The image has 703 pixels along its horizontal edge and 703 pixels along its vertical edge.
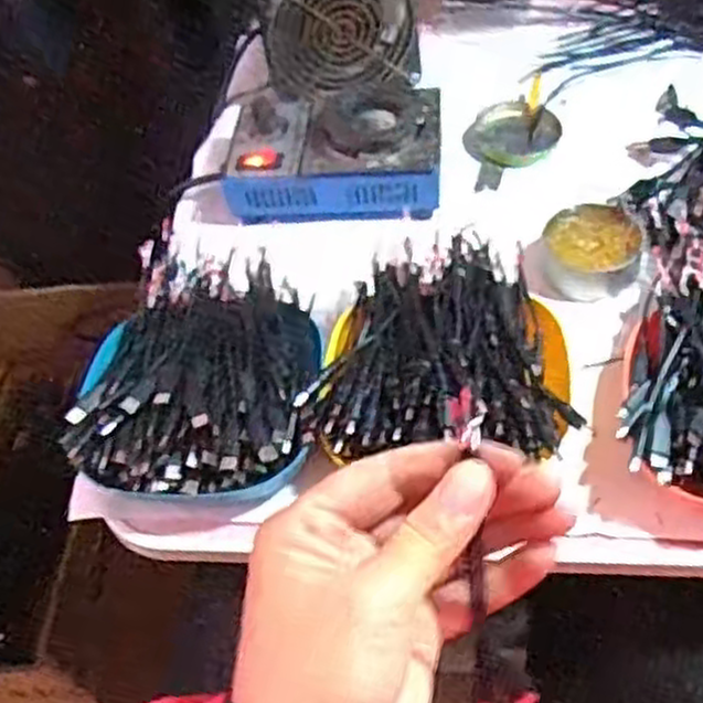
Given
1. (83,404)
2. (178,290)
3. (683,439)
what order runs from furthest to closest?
1. (178,290)
2. (83,404)
3. (683,439)

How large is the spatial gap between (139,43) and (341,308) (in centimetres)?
54.9

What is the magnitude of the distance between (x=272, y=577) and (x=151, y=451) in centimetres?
19.0

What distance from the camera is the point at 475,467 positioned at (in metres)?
0.280

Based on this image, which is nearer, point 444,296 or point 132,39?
point 444,296

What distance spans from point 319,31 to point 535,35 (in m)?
0.198

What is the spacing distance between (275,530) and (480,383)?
0.633 feet

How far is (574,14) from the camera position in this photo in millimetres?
745

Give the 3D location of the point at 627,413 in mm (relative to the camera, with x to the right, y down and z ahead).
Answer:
(143, 32, 439)

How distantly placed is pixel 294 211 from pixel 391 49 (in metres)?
0.179

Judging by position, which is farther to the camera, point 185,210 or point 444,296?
point 185,210

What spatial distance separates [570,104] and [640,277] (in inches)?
7.16

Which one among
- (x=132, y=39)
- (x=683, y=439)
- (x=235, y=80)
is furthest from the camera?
(x=132, y=39)

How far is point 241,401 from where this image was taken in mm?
468

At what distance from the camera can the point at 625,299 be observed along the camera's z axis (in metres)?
0.539

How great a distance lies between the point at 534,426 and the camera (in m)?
0.439

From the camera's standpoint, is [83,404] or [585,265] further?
[585,265]

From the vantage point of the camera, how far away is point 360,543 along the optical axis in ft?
0.957

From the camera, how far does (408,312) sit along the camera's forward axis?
0.486 metres

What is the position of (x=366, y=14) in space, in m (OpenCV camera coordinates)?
(0.012, -0.253, 0.669)

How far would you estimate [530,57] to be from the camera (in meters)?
0.736

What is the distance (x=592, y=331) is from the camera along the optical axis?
52.6cm

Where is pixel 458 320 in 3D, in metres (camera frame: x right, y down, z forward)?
(0.060, -0.017, 0.483)
